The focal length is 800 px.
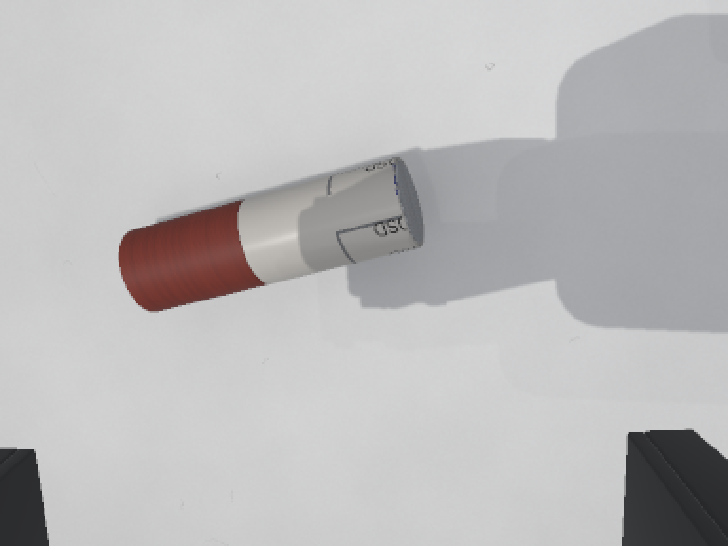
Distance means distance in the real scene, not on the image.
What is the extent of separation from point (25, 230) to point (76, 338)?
0.032m

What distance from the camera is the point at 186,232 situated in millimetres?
190

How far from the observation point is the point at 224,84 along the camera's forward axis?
198 mm

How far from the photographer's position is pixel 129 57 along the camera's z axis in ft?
0.664

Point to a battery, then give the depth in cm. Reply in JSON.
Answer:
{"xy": [273, 237], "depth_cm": 18.2}

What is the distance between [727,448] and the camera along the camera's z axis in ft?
0.622

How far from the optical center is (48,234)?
0.219 meters

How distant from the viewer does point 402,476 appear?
0.212 metres

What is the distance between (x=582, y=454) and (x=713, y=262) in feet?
0.188

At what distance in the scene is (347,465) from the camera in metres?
0.215

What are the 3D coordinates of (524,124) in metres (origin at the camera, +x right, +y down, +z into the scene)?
(0.037, -0.034, 0.184)

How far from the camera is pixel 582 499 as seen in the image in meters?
0.202

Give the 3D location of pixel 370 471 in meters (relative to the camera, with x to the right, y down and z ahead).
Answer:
(0.002, 0.054, 0.214)
